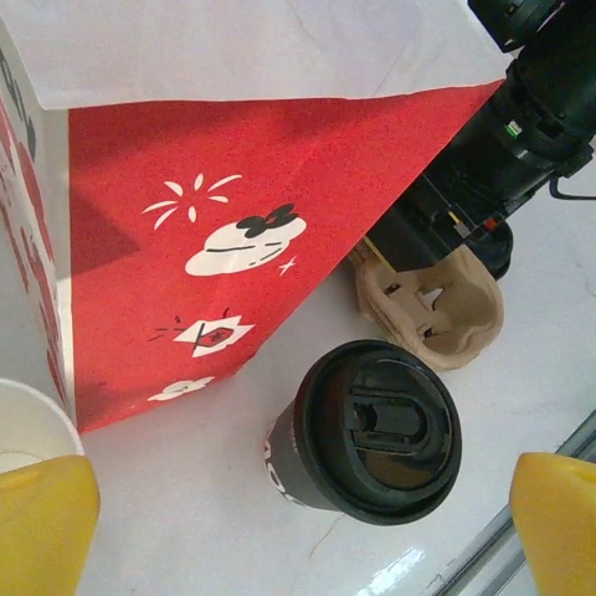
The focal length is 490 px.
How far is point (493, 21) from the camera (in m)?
0.206
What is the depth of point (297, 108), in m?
0.097
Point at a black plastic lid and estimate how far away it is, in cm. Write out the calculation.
Location: (383, 431)
Opposite edges: (345, 346), (415, 518)
Apparent size = √((415 - 345)² + (518 - 346)²) = 186 px
Actual size ≈ 8.5 cm
Depth = focal length · actual size / apparent size = 490 · 8.5 / 186 = 22.4 cm
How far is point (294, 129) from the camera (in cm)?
10.4
